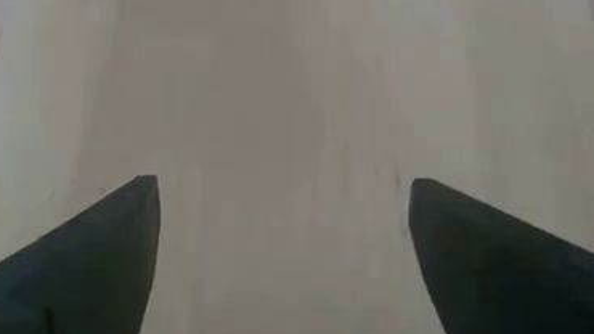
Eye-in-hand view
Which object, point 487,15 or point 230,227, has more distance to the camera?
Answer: Point 487,15
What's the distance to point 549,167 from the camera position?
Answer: 7.2 inches
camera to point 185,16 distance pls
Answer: 8.2 inches
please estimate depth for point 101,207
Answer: 3.5 inches
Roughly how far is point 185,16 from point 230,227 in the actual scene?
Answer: 3.6 inches
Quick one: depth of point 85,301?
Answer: 2.8 inches
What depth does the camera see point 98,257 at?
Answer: 2.9 inches
